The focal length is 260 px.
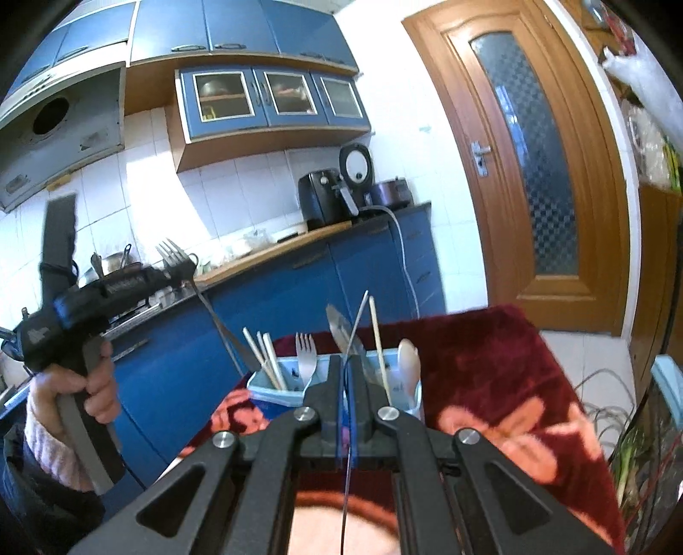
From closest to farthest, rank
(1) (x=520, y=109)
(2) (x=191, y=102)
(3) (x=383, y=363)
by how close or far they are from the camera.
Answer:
1. (3) (x=383, y=363)
2. (2) (x=191, y=102)
3. (1) (x=520, y=109)

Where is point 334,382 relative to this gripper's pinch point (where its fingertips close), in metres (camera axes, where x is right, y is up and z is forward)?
(-0.004, 0.002, -0.026)

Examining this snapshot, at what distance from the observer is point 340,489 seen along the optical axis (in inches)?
9.00

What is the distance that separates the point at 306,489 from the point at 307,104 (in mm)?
1455

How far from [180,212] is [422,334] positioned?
113.5 centimetres

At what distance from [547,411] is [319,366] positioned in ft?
0.969

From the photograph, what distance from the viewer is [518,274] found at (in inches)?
45.26

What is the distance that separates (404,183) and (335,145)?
0.581 meters

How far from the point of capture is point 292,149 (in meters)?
1.367

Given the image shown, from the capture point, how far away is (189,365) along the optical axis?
626 mm

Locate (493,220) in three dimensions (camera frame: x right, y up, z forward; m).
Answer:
(0.776, 0.389, 1.140)

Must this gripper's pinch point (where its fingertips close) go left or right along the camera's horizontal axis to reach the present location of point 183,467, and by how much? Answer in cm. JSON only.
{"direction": "left", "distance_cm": 4.6}

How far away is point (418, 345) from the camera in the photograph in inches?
18.01

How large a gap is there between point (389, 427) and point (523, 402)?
291 millimetres

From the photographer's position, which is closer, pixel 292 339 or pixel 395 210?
pixel 292 339

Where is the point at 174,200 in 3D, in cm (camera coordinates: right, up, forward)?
(-77.6, 44.7, 97.3)

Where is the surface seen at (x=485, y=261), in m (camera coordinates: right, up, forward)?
(0.782, 0.190, 1.263)

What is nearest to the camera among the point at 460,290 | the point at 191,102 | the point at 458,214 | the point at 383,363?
the point at 383,363

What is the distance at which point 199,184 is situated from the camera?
104.7 cm

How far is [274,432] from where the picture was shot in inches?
2.75

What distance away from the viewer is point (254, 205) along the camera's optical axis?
125.1 centimetres

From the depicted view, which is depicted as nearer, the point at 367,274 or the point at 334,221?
the point at 367,274

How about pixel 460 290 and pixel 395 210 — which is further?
pixel 460 290

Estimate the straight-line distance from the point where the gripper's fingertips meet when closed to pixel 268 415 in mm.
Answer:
198

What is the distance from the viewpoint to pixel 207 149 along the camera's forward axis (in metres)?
0.877

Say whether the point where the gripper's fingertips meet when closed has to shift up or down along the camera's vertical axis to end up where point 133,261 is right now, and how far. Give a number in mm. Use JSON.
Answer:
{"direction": "up", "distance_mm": 152}

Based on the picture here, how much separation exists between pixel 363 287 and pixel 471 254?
72.2cm
